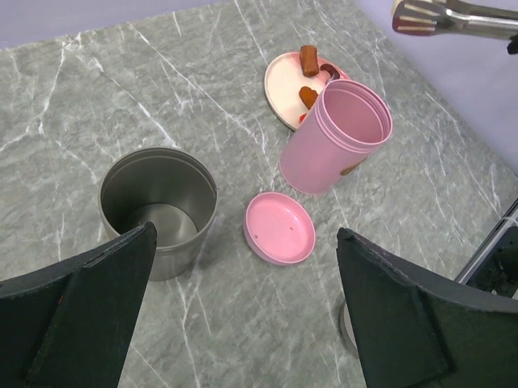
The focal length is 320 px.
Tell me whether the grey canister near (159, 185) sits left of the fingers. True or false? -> true
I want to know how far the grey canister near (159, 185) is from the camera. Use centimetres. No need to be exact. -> about 37 cm
